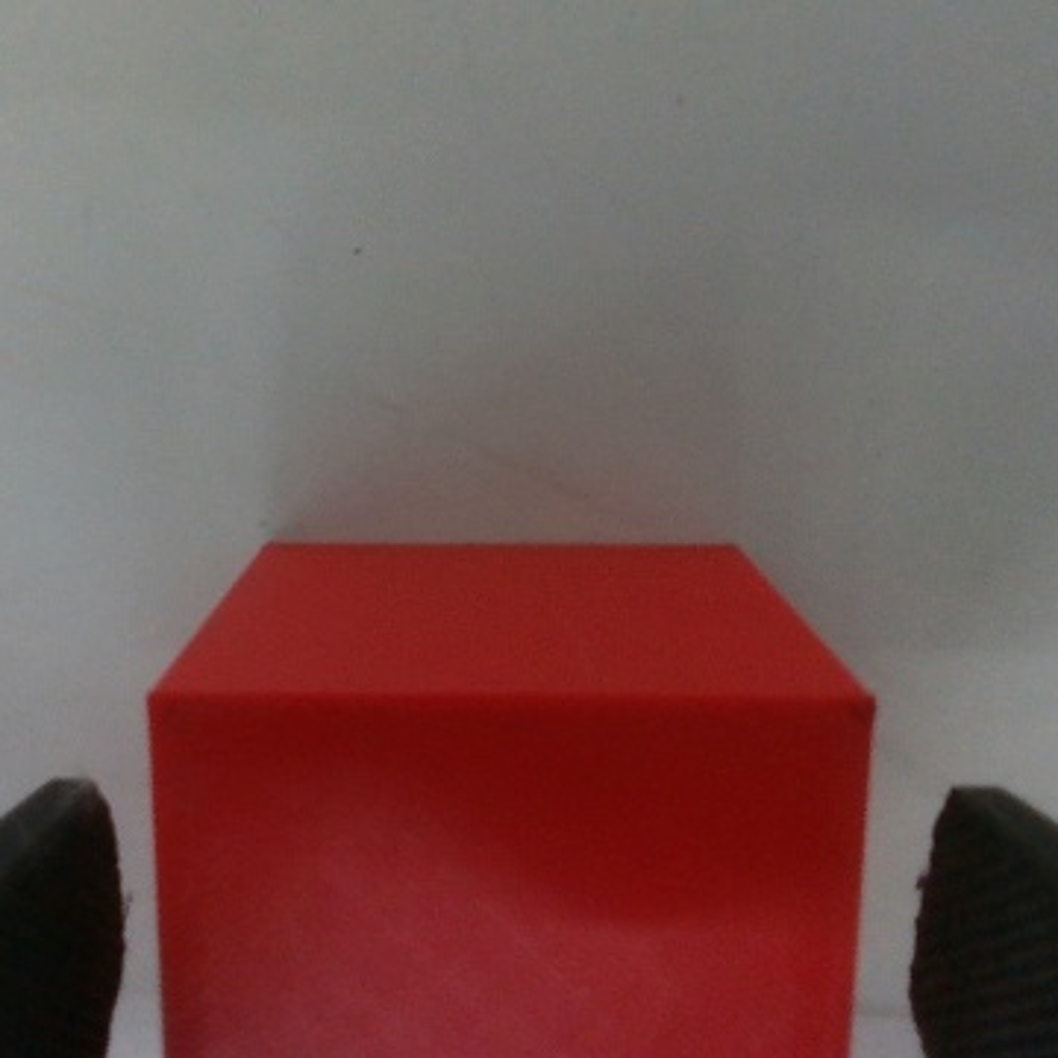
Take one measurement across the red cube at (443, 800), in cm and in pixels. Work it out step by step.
Actual size: about 5.4 cm
Edge pixels: (154, 800), (865, 800)
Size in pixels = 865 - 154 = 711 px
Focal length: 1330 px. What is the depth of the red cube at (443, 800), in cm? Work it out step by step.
Distance from the camera = focal length * actual size / size in pixels = 1330 * 5.4 / 711 = 10.1 cm
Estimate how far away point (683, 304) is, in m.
0.144
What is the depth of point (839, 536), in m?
0.151
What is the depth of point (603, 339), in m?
0.144
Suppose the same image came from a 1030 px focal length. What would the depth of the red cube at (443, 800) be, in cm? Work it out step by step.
Distance from the camera = focal length * actual size / size in pixels = 1030 * 5.4 / 711 = 7.8 cm
